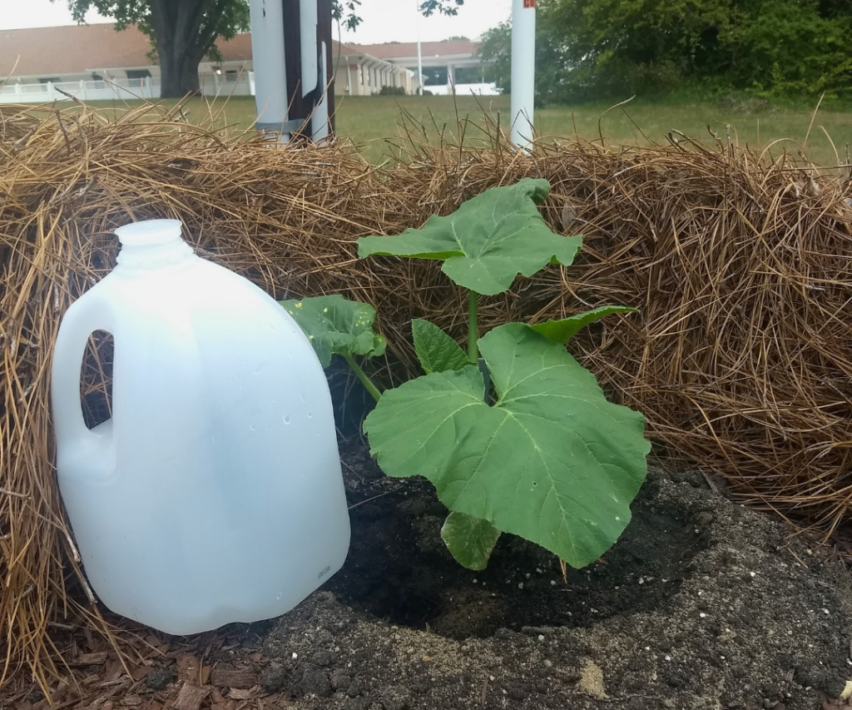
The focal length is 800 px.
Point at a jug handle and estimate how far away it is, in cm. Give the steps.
Pixel: (72, 364)
Edge pixels: (61, 446), (93, 287)
Apparent size = √((93 − 61)² + (446 − 287)²) = 162 px
True size ≈ 10.2 cm
Depth = focal length × true size ÷ apparent size = 800 × 10.2 ÷ 162 = 50.4 cm
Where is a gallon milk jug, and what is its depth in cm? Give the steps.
Pixel: (198, 445)
Edge pixels: (153, 220), (235, 618)
Apparent size = √((235 − 153)² + (618 − 220)²) = 406 px
True size ≈ 25.3 cm
Depth = focal length × true size ÷ apparent size = 800 × 25.3 ÷ 406 = 49.9 cm
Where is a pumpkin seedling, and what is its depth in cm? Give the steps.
Pixel: (537, 386)
Edge pixels: (424, 225), (577, 567)
Apparent size = √((577 − 424)² + (567 − 225)²) = 375 px
True size ≈ 23.1 cm
Depth = focal length × true size ÷ apparent size = 800 × 23.1 ÷ 375 = 49.3 cm
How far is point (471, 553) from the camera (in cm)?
55.1
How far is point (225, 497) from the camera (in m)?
0.496
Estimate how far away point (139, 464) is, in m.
0.483
